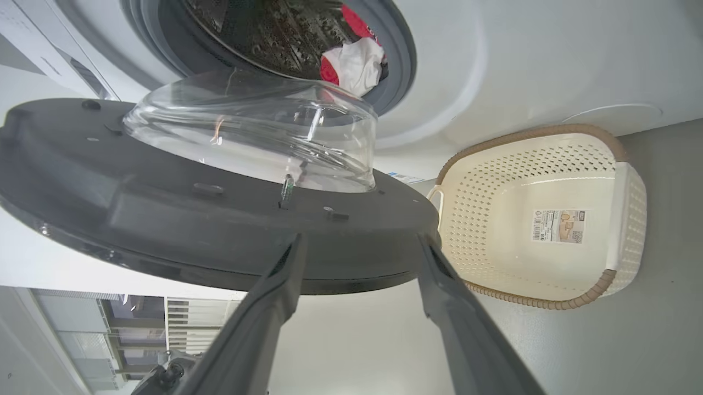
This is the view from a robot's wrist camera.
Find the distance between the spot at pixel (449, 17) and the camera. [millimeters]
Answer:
227 mm.
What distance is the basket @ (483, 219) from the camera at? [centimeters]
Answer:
51 cm.
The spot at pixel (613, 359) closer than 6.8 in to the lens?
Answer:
No.
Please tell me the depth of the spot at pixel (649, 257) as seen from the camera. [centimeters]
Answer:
36 cm.
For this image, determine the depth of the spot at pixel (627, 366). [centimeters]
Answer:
36 cm.
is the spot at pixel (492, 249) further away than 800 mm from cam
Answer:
No.
